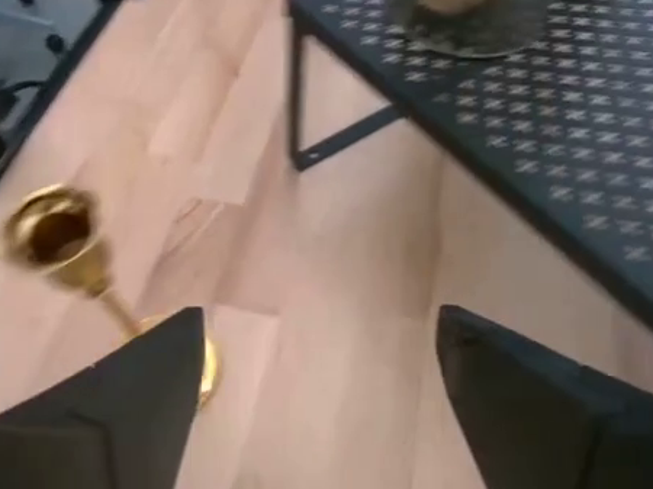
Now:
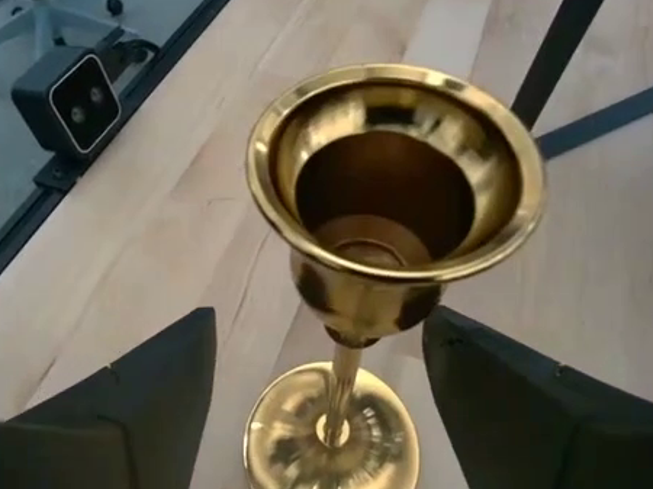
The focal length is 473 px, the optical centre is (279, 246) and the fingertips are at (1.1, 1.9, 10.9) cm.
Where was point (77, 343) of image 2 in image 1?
out of view
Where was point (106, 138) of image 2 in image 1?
[2, 166]
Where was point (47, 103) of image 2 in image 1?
out of view
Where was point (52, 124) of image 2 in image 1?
out of view
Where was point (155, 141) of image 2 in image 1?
[42, 164]
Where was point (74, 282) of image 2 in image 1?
out of view
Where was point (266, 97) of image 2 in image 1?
[132, 122]
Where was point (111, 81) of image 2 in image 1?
[0, 121]
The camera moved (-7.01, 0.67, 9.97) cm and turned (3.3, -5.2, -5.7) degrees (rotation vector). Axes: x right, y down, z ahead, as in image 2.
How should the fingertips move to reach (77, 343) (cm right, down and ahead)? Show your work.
Match in image 1: out of view, so can't triangulate
Estimated depth ≈ 21.9 cm
Right of the camera = (x − centre x) × depth ÷ focal length = (77 − 279) × 21.9 ÷ 473 = -9.4 cm
Down from the camera = (y − centre y) × depth ÷ focal length = (343 − 246) × 21.9 ÷ 473 = 4.5 cm
Offset = (right, down, depth) − fingertips = (-9.4, 4.5, 21.9) − (1.1, 1.9, 10.9) = (-10.5, 2.6, 11.0) cm
Would closing now pinch that exact spot? no
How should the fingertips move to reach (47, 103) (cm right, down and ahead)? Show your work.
Match in image 1: out of view, so can't triangulate
Estimated depth ≈ 24.0 cm
Right of the camera = (x − centre x) × depth ÷ focal length = (47 − 279) × 24.0 ÷ 473 = -11.8 cm
Down from the camera = (y − centre y) × depth ÷ focal length = (103 − 246) × 24.0 ÷ 473 = -7.3 cm
Offset = (right, down, depth) − fingertips = (-11.8, -7.3, 24.0) − (1.1, 1.9, 10.9) = (-12.9, -9.2, 13.1) cm
Would closing now pinch that exact spot? no
